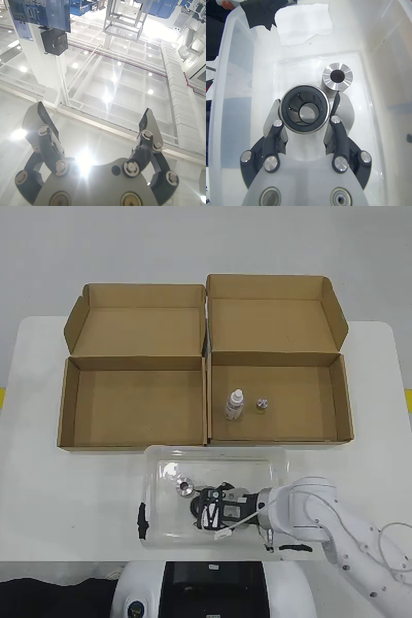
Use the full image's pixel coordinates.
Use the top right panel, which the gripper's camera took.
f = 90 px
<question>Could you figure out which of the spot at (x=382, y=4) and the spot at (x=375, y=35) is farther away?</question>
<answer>spot at (x=375, y=35)</answer>
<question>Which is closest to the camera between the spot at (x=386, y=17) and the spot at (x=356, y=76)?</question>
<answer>spot at (x=386, y=17)</answer>
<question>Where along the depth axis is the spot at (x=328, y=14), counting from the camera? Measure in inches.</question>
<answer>4.1</answer>
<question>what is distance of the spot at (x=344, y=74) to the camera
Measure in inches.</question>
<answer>4.5</answer>
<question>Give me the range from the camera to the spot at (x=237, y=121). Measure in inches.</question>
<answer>4.1</answer>
